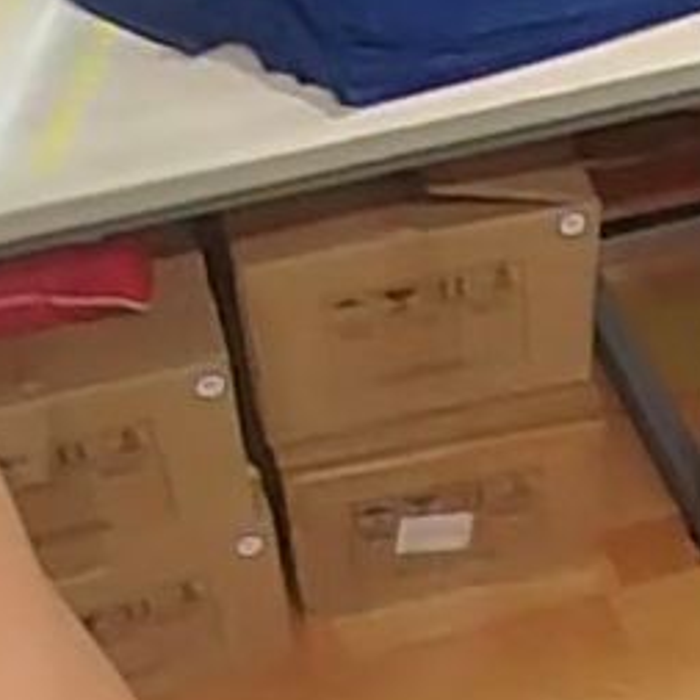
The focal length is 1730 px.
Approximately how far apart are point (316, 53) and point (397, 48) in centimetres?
6.2

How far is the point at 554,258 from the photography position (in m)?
1.66

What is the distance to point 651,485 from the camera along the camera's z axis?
1914 millimetres

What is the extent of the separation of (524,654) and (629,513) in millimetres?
205

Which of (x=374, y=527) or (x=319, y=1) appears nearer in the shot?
(x=319, y=1)

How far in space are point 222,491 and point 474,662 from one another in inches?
14.81

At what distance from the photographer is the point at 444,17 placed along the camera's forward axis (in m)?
1.38

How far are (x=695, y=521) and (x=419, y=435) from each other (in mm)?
374

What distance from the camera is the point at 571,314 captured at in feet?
5.57

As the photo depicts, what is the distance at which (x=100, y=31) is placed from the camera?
55.61 inches

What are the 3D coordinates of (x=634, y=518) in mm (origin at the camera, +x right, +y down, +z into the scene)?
(320, 189, 1912)

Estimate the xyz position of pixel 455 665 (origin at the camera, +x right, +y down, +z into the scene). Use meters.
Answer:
(0.111, 0.335, 1.818)

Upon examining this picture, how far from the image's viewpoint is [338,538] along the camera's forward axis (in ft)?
5.91

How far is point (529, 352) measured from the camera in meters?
1.71

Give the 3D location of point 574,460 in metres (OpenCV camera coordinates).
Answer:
(0.232, 0.114, 1.769)

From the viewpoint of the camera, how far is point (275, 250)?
156.7 cm

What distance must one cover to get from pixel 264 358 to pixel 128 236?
225 mm

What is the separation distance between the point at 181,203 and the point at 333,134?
0.16 meters

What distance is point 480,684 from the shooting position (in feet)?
5.96
